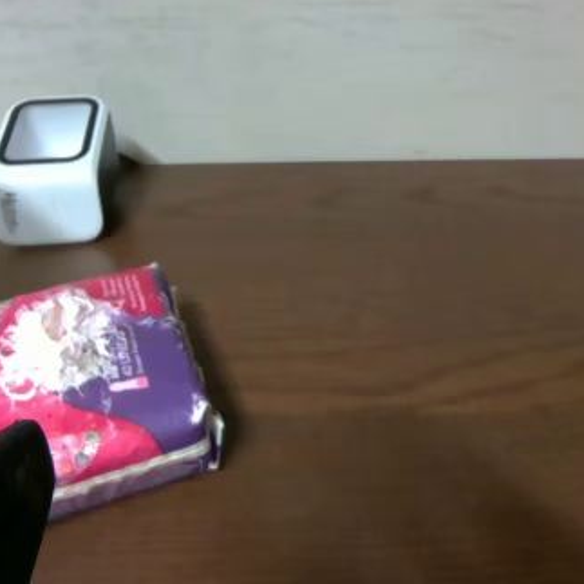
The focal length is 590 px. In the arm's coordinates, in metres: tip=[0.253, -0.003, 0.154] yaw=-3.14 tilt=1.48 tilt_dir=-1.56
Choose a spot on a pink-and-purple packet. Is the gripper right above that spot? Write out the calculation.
Pink-and-purple packet: at (65, 357)
Going straight down, the gripper lands: below the image
Error right in the image ≈ -0.128 m
Error up in the image ≈ 0.143 m
Image right, in the arm's axes = (cos(yaw), sin(yaw)) = (cos(-3.14), sin(-3.14)) = (-1.000, -0.002)
Image up, in the arm's axes = (-sin(yaw), cos(yaw)) = (0.002, -1.000)
Move = error right * image right + error up * image up = -0.128 * (-1.000, -0.002) + 0.143 * (0.002, -1.000) = (0.128, -0.143) m
Goal = tip + move = (0.253, -0.003) + (0.128, -0.143) = (0.381, -0.146) m
Distance to move = sqrt(0.128^2 + (-0.143)^2) = 0.192 m
Lined up (within 0.02 m)? 0.192 >= 0.02, so no
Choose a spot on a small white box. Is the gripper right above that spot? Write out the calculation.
Small white box: at (49, 169)
Going straight down, the gripper lands: below the image
Error right in the image ≈ -0.225 m
Error up in the image ≈ 0.354 m
Image right, in the arm's axes = (cos(yaw), sin(yaw)) = (cos(-3.14), sin(-3.14)) = (-1.000, -0.002)
Image up, in the arm's axes = (-sin(yaw), cos(yaw)) = (0.002, -1.000)
Move = error right * image right + error up * image up = -0.225 * (-1.000, -0.002) + 0.354 * (0.002, -1.000) = (0.226, -0.354) m
Goal = tip + move = (0.253, -0.003) + (0.226, -0.354) = (0.479, -0.357) m
Distance to move = sqrt(0.226^2 + (-0.354)^2) = 0.420 m
Lined up (within 0.02 m)? 0.420 >= 0.02, so no
